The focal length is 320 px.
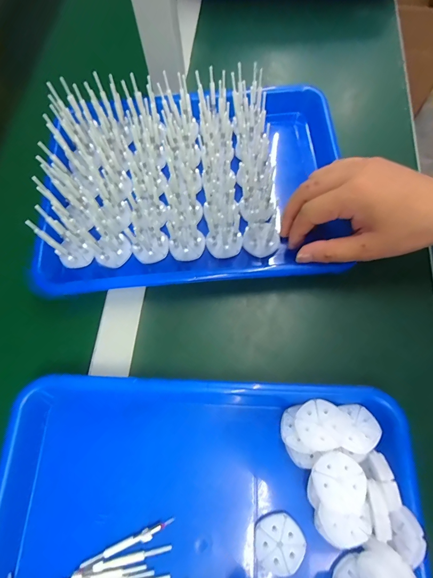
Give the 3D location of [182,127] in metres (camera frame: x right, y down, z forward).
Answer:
(-0.039, -0.186, 0.370)

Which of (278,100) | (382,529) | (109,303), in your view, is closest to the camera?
(382,529)

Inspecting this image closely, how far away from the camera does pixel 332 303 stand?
33.1 centimetres

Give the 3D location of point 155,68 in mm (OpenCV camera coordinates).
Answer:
(-75, -272, 394)

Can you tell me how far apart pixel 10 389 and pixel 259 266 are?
23.54 inches

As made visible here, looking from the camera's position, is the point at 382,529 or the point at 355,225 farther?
the point at 355,225

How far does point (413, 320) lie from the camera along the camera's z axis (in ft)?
1.035

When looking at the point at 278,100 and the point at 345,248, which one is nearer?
the point at 345,248

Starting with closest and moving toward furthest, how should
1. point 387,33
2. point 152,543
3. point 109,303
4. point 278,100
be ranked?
point 152,543, point 109,303, point 278,100, point 387,33

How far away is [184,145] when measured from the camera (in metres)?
0.378

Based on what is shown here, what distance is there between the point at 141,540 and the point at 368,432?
201 mm

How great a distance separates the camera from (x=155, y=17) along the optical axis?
0.346 meters

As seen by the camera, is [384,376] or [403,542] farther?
[384,376]

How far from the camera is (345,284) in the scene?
338mm

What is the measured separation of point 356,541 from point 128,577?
177 millimetres

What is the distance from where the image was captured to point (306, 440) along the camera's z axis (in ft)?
0.830

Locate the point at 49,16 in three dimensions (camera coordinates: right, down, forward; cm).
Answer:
(-33.9, -55.2, 64.8)

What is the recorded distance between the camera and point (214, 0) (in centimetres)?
49.9

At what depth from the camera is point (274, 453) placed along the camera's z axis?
0.286 m

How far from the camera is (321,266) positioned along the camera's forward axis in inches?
11.98

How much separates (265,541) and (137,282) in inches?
9.59

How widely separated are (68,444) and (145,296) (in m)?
0.149

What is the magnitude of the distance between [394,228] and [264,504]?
10.16 inches
